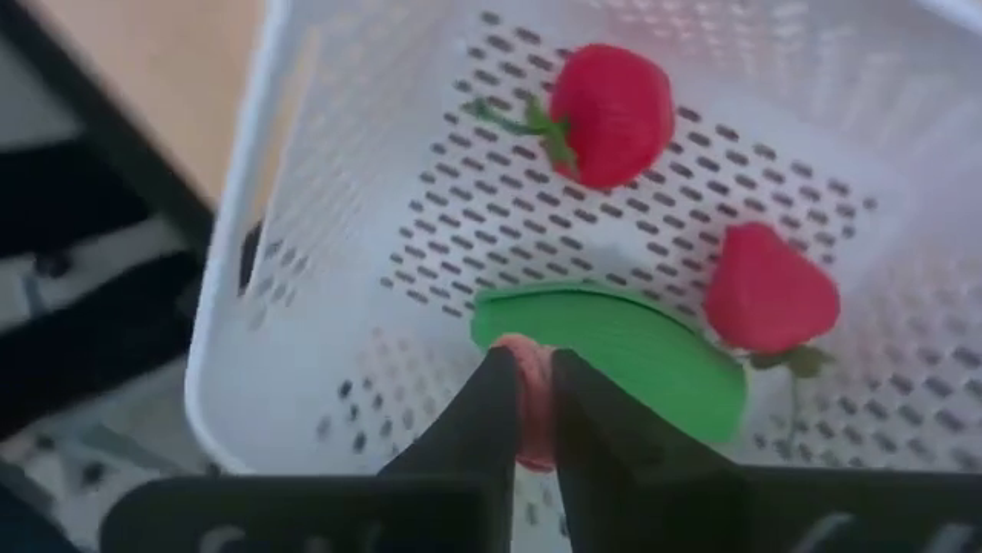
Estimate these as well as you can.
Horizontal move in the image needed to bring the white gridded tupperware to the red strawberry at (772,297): right.
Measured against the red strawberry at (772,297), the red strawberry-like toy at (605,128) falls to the left in the image.
